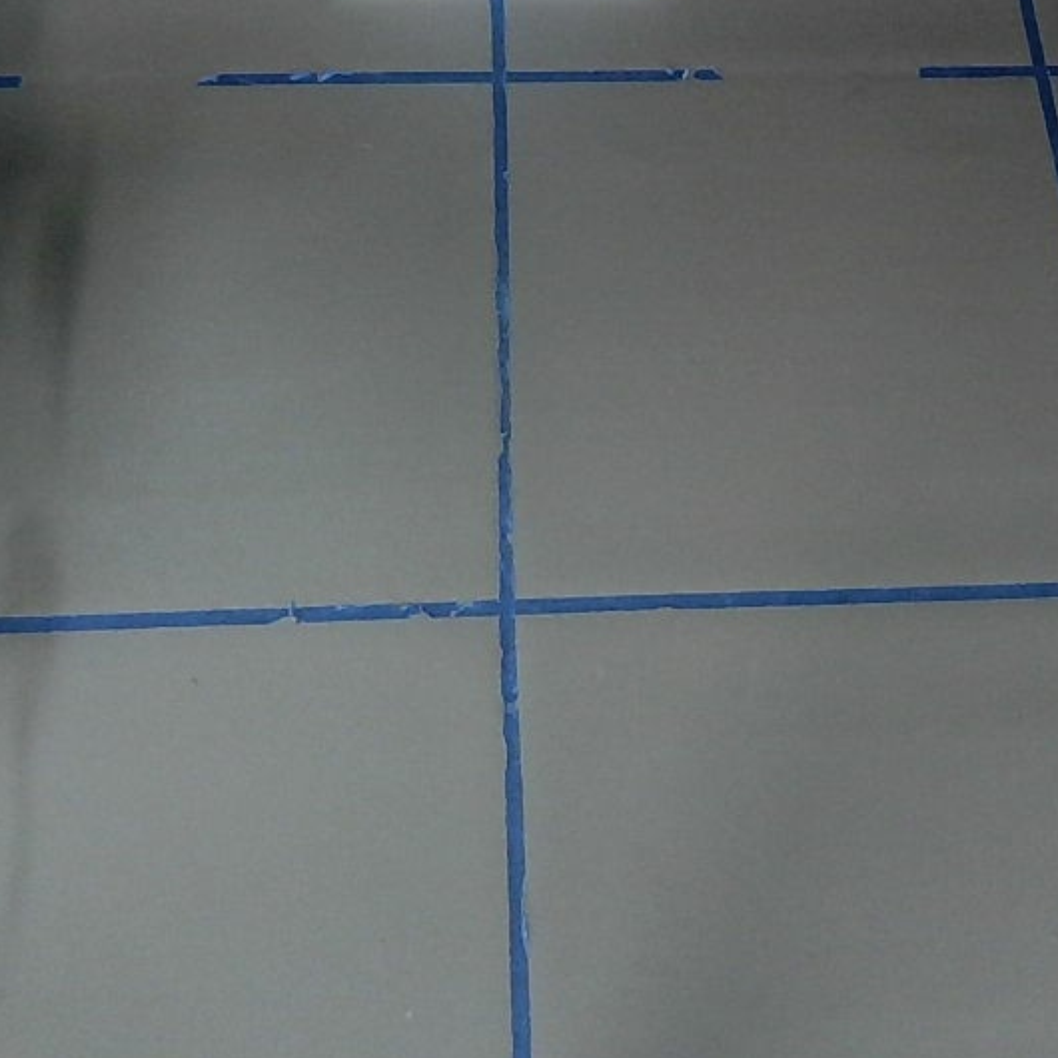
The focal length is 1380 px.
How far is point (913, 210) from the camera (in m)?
0.96
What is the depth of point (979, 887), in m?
0.78
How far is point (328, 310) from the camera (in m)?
0.91
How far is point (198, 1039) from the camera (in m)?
0.73
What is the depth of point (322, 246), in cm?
93.2
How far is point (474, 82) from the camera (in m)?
0.99
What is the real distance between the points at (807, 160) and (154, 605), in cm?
53.0
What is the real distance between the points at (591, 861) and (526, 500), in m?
0.22
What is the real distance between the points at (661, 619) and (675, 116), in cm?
37.6
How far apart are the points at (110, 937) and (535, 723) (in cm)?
25.7
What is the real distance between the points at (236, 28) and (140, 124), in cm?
10.5
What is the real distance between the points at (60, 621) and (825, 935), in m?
0.48
